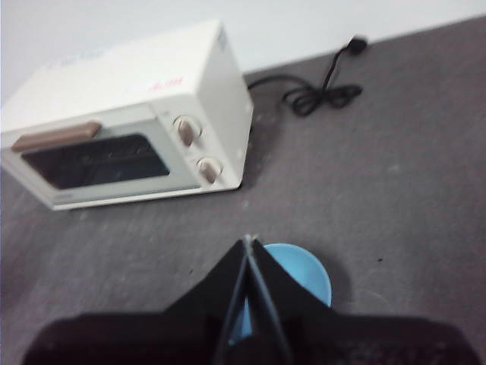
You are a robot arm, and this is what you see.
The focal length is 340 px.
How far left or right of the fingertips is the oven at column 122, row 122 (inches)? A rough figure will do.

left: 6 in

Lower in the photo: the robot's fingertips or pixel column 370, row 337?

pixel column 370, row 337

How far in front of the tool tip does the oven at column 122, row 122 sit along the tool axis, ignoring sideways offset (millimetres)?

approximately 330 mm

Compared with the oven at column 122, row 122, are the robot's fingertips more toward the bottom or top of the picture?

bottom

